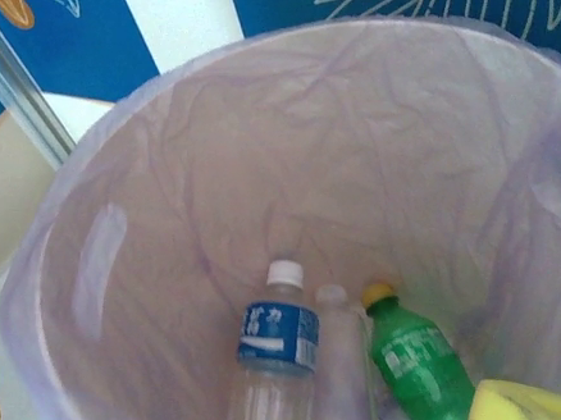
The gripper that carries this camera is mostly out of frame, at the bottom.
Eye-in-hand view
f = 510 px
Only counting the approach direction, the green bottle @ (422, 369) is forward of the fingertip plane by 23.6 cm.
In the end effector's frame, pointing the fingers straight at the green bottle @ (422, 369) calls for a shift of 15.1 cm right and 21.1 cm down.
